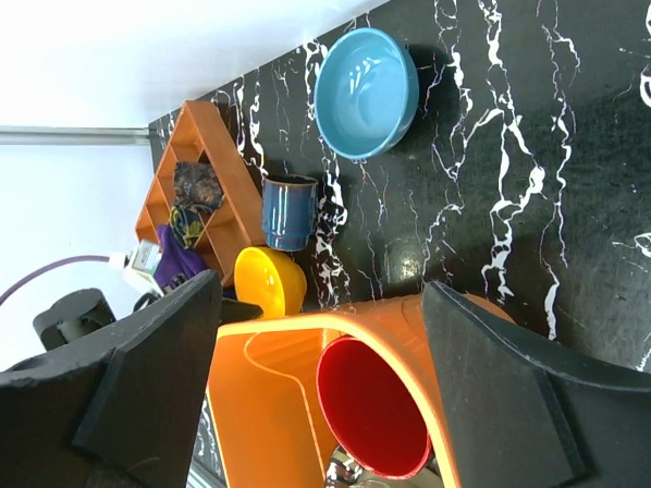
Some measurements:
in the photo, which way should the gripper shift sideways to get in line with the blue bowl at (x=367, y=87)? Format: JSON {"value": "right"}
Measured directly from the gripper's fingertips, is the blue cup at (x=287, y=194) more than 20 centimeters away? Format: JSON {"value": true}
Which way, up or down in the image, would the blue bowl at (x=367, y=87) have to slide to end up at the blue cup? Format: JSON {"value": "down"}
